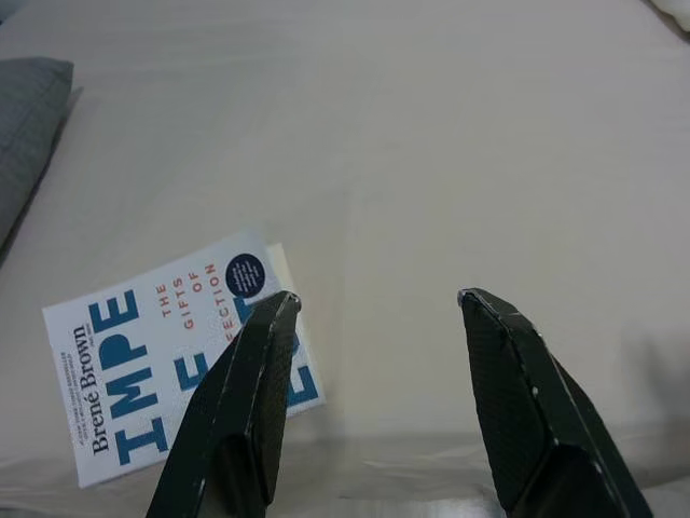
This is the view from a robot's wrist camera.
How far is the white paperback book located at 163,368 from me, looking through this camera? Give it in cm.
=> 33.3 cm.
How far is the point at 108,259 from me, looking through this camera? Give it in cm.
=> 43.9 cm.
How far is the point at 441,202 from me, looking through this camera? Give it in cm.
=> 40.4 cm.
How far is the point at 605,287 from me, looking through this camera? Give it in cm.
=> 34.2 cm.
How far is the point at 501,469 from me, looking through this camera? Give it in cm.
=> 8.3 cm.
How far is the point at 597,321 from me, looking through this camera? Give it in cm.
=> 32.9 cm.
